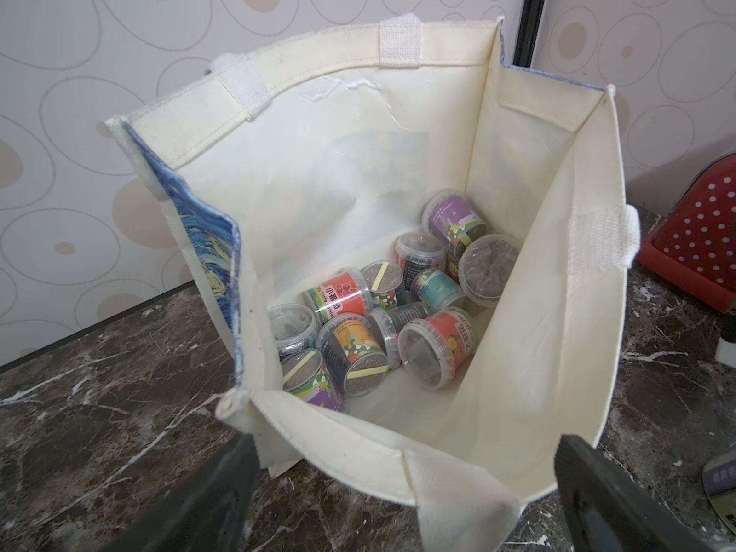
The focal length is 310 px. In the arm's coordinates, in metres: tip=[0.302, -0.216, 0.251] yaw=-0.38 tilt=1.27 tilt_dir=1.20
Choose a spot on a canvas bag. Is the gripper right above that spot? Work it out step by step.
Canvas bag: at (351, 157)
Going straight down, the gripper lands at: (408, 474)
Offset right in the picture ≈ -0.063 m
Offset up in the picture ≈ 0.301 m
Picture right, in the arm's axes = (cos(yaw), sin(yaw)) = (cos(-0.38), sin(-0.38)) = (0.929, -0.371)
Picture up, in the arm's axes = (-sin(yaw), cos(yaw)) = (0.371, 0.929)
Move = offset right × picture right + offset up × picture up = -0.063 × (0.929, -0.371) + 0.301 × (0.371, 0.929) = (0.053, 0.303) m
New position = tip + move = (0.302, -0.216) + (0.053, 0.303) = (0.355, 0.087) m
Length of the move = √(0.053² + 0.303²) = 0.308 m
Lined up (within 0.02 m)? 0.308 ≥ 0.02, so no
